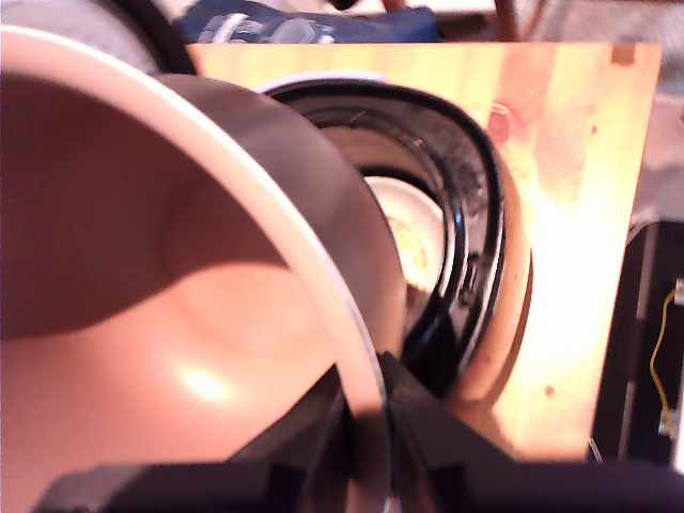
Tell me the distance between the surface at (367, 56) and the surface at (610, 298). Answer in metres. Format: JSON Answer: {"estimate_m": 0.314}
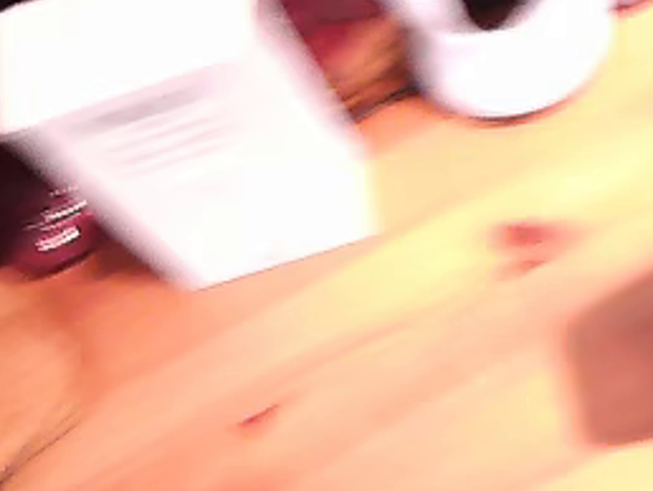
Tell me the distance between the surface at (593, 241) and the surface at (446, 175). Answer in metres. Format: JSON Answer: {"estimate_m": 0.073}
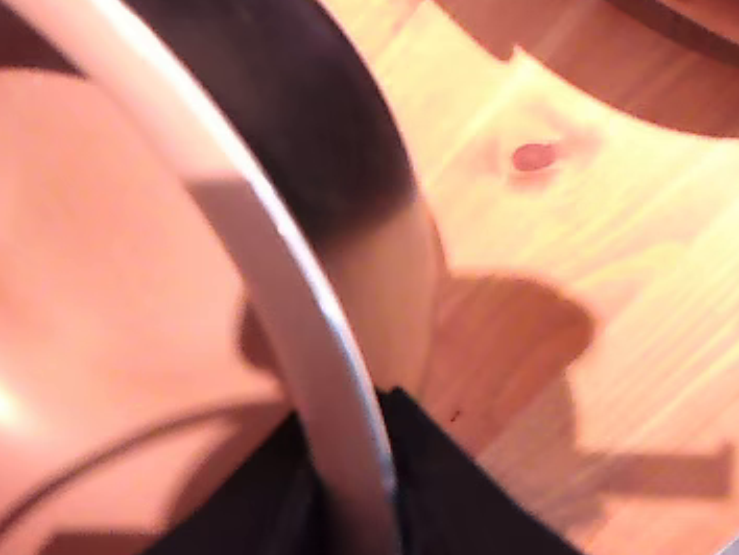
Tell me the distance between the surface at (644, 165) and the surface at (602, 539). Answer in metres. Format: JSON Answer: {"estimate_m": 0.135}
